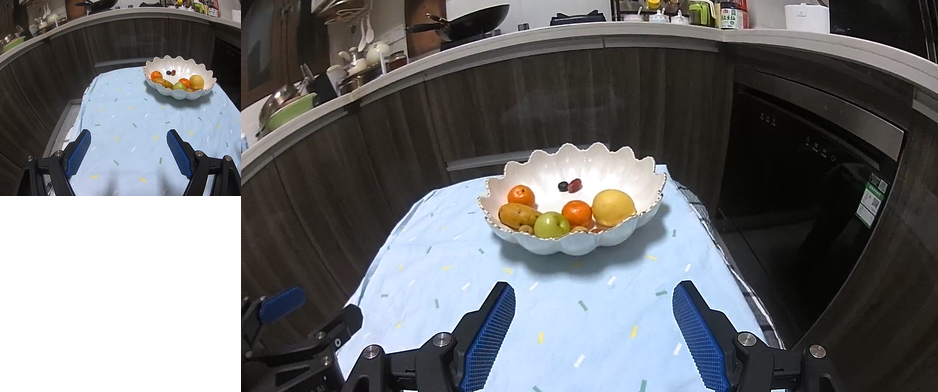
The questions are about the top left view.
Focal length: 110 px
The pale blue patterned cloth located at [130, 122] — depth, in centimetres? Somewhere near 29.7 cm.
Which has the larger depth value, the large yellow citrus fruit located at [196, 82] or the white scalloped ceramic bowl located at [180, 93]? Looks like the large yellow citrus fruit.
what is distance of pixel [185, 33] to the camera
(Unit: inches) It's roughly 24.2 in from the lens.
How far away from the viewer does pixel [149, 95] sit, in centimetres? It's 37.5 cm away.
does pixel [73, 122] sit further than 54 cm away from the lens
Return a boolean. true
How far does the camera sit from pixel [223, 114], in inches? 9.5 in.
